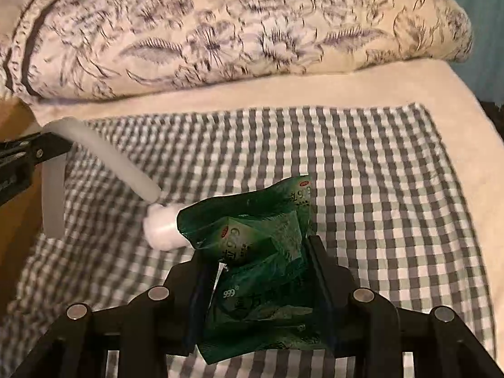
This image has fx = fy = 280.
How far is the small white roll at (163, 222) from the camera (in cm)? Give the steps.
Actual size: about 4.5 cm
Opposite edges: (162, 205), (167, 251)
Size in the image = sqrt((167 - 162)^2 + (251 - 205)^2) = 46 px
Distance = focal length * actual size / size in the image = 280 * 4.5 / 46 = 27.4 cm
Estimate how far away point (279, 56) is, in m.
0.437
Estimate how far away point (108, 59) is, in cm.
43.5
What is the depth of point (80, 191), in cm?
33.9
